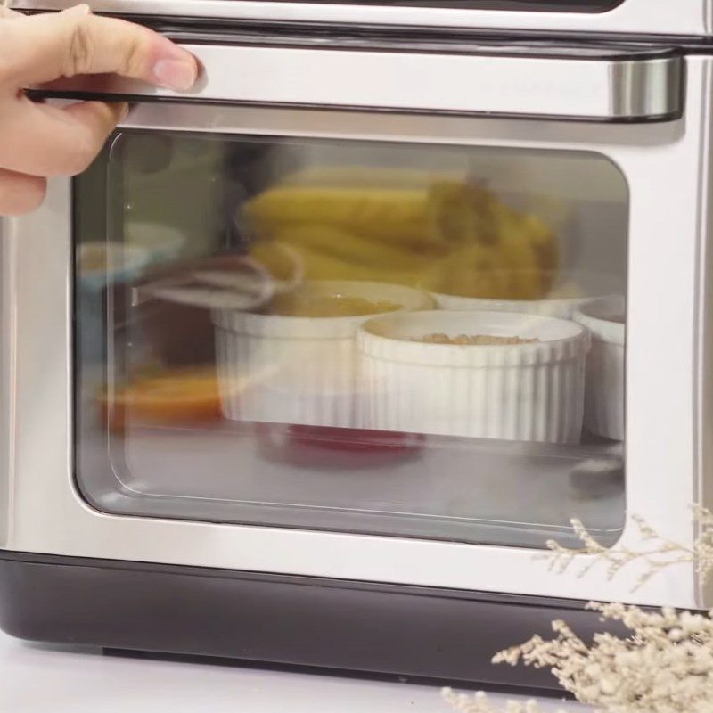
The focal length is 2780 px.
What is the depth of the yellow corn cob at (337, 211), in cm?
109.1
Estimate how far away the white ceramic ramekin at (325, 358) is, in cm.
111.2
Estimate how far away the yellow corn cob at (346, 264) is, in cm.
110.0
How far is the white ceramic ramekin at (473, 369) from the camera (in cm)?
109.6
